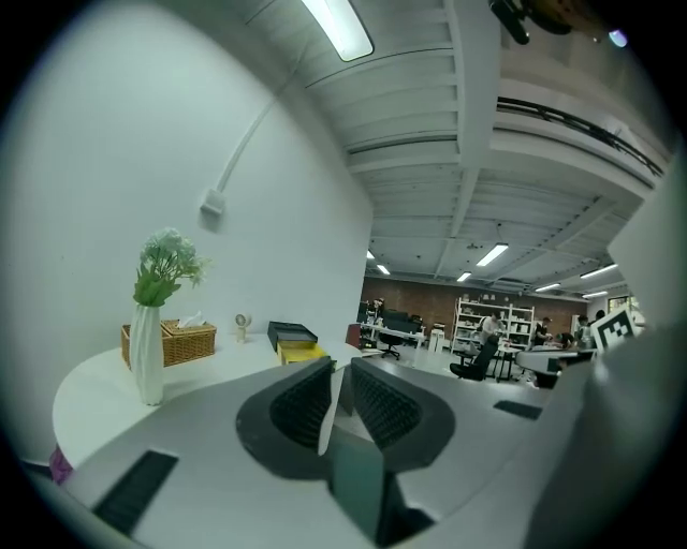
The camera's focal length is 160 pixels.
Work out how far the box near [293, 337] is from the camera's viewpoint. 76.7cm.
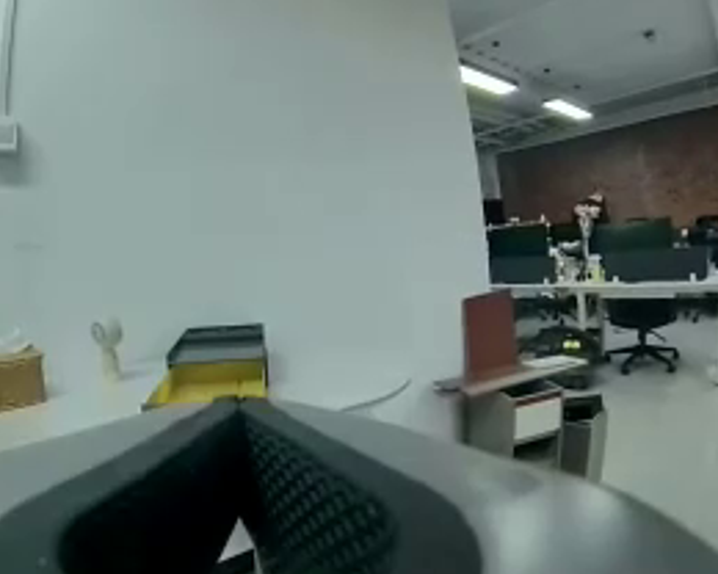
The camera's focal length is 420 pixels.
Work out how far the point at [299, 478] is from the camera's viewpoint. 8.6cm.
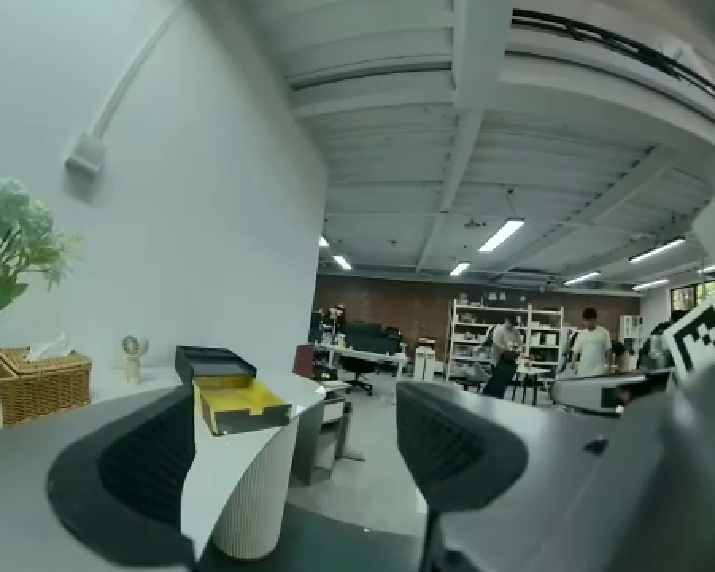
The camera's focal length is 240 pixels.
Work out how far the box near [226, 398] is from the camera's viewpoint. 58.1cm.
